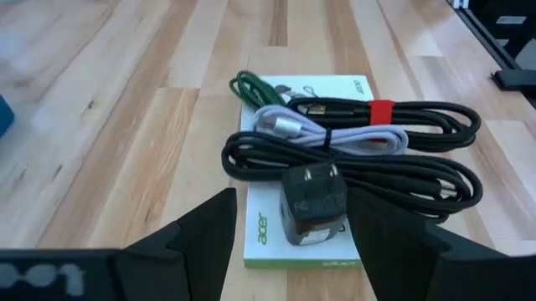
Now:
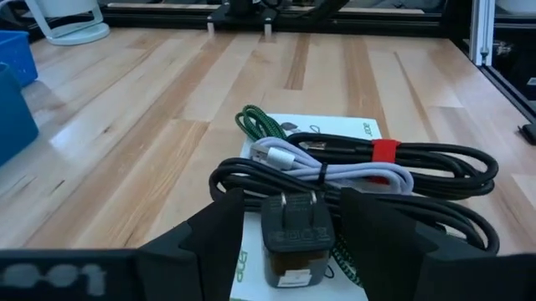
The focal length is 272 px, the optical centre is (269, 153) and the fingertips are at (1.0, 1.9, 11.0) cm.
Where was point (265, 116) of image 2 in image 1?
[259, 81]
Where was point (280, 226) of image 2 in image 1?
[303, 196]
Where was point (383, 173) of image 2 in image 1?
[384, 135]
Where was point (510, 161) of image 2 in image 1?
[483, 108]
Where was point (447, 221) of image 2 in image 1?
[441, 176]
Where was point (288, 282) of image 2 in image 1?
[309, 240]
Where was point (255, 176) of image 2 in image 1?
[267, 147]
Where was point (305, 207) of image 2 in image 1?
[322, 177]
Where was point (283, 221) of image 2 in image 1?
[305, 191]
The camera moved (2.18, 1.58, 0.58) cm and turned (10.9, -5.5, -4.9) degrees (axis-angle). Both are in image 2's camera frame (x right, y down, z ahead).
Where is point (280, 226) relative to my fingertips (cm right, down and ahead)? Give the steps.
In image 1: (303, 196)
Lens distortion: small
Corrected for the turn = (303, 196) rotated by (-10.9, 5.5, 4.9) degrees = (326, 257)
Disparity in x = 326 - 280 = 46 px
Pixels from centre = 326 - 269 = 57 px
Depth = (focal length · move right - pixels from centre · move ahead) / disparity = (272 · 2.18 - 57 · 0.58) / 46 = (592.96 - 33.06) / 46 = 559.9 / 46 = 12.2 cm
Right of the camera = (x - centre x) · depth / focal length = (280 - 269) · 12.2 / 272 = 0.5 cm
Down from the camera = (y - centre y) · depth / focal length = (226 - 153) · 12.2 / 272 = 3.3 cm
Offset = (right, down, depth) - fingertips = (0.5, 3.3, 12.2) - (1.0, 1.9, 11.0) = (-0.5, 1.4, 1.2) cm
Between the fingers? maybe
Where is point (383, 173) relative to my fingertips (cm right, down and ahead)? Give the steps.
In image 1: (384, 135)
Lens distortion: small
Corrected for the turn = (384, 135) rotated by (-10.9, 5.5, 4.9) degrees = (416, 199)
Disparity in x = 416 - 383 = 33 px
Pixels from centre = 416 - 269 = 147 px
Depth = (focal length · move right - pixels from centre · move ahead) / disparity = (272 · 2.18 - 147 · 0.58) / 33 = (592.96 - 85.26) / 33 = 507.7 / 33 = 15.4 cm
Right of the camera = (x - centre x) · depth / focal length = (383 - 269) · 15.4 / 272 = 6.5 cm
Down from the camera = (y - centre y) · depth / focal length = (173 - 153) · 15.4 / 272 = 1.1 cm
Offset = (right, down, depth) - fingertips = (6.5, 1.1, 15.4) - (1.0, 1.9, 11.0) = (5.5, -0.8, 4.4) cm
Between the fingers? no
